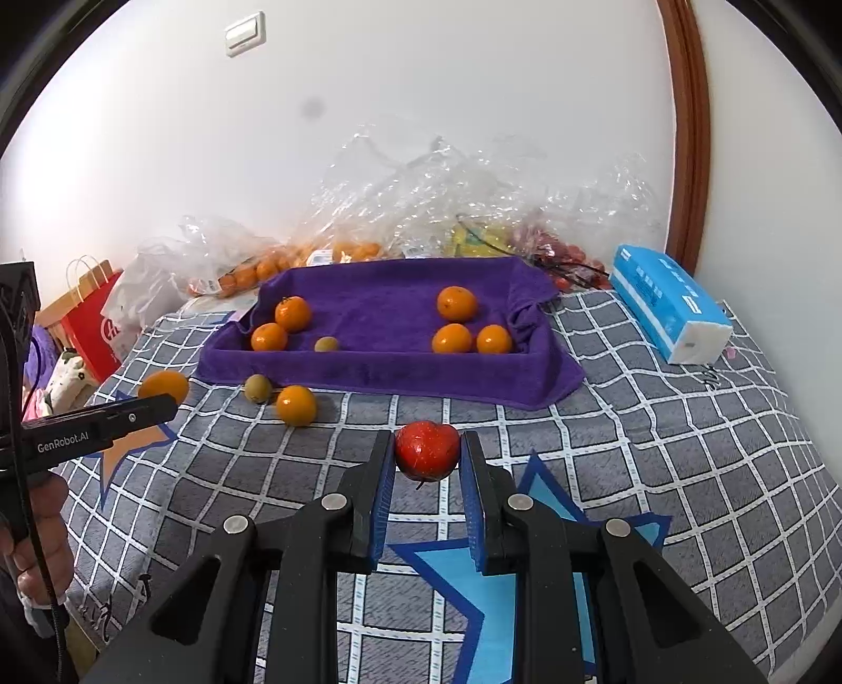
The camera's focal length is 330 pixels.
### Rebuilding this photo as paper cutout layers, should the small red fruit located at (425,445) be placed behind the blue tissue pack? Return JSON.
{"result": "no"}

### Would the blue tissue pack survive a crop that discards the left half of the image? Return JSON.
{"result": "yes"}

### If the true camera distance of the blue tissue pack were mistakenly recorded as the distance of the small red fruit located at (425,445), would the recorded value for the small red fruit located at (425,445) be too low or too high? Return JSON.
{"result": "too high"}

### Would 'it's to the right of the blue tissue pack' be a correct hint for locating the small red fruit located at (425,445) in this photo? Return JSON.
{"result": "no"}

